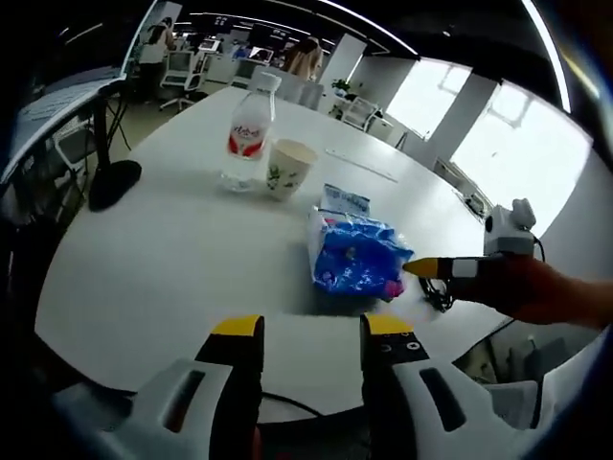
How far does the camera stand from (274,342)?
0.546 ft

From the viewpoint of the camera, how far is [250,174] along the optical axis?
0.904ft

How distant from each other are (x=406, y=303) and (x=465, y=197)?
5.518ft

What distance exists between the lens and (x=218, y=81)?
3.640 metres

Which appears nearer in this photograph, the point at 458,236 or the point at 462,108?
the point at 458,236

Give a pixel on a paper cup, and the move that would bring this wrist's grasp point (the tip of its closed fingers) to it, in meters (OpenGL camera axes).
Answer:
[287,168], offset (-0.032, 0.133, -0.144)

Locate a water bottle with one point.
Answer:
[248, 135]

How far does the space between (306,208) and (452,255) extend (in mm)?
440

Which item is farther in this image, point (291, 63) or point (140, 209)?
point (291, 63)

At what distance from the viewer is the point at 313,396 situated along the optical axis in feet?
0.456

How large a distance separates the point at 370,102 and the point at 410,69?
148.5 centimetres

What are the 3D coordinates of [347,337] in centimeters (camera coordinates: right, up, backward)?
(3.8, -12.1, -19.8)

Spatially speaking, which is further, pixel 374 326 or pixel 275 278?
pixel 275 278

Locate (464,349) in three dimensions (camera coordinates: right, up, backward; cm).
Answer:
(27.8, -22.3, -24.2)

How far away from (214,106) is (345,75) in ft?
17.869

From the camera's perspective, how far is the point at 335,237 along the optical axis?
0.208 meters

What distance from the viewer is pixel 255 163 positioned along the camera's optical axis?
262mm

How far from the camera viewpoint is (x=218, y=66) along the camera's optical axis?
131.12 inches

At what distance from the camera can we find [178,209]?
0.719ft
